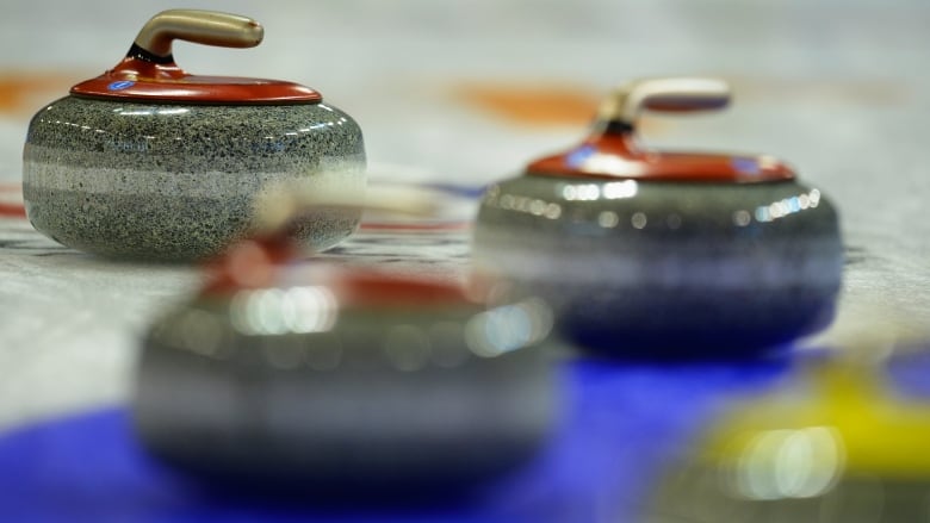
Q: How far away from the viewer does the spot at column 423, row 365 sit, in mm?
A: 1506 mm
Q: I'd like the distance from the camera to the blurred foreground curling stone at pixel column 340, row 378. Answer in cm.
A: 150.1 cm
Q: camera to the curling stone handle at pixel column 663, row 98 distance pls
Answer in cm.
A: 200.2 cm
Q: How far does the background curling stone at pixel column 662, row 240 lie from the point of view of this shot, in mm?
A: 1908 mm
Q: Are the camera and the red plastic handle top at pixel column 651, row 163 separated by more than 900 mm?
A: yes
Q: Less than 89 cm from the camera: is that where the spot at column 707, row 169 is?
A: no
